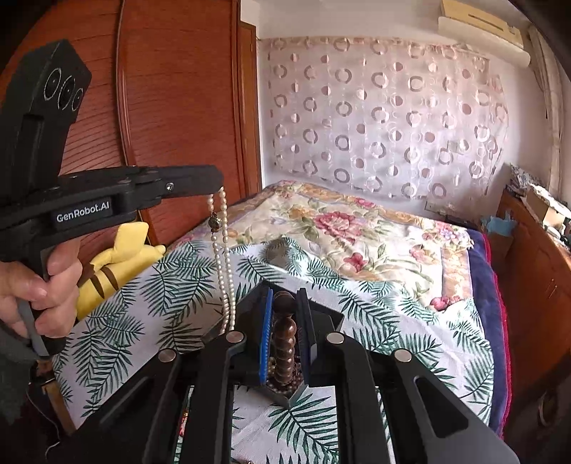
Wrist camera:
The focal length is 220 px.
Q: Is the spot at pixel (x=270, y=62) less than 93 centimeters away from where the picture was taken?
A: no
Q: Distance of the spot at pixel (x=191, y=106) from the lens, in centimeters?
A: ~84.8 centimeters
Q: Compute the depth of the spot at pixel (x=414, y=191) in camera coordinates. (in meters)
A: ~1.674 meters
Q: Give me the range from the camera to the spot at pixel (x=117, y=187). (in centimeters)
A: ~7.1 centimeters
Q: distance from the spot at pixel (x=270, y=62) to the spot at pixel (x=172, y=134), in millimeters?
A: ~1555 millimeters
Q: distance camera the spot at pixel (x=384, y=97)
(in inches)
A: ~54.8 inches
